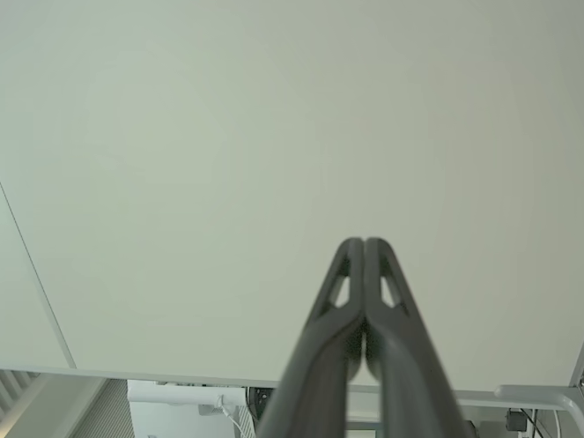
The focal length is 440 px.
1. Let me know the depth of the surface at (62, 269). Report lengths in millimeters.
959 mm.
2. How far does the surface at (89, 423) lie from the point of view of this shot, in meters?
2.838 m.
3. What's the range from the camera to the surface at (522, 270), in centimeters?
76.6 cm.
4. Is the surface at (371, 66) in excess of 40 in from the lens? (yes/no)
No.
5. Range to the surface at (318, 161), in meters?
0.744 m.
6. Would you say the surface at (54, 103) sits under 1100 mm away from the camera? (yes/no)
Yes.
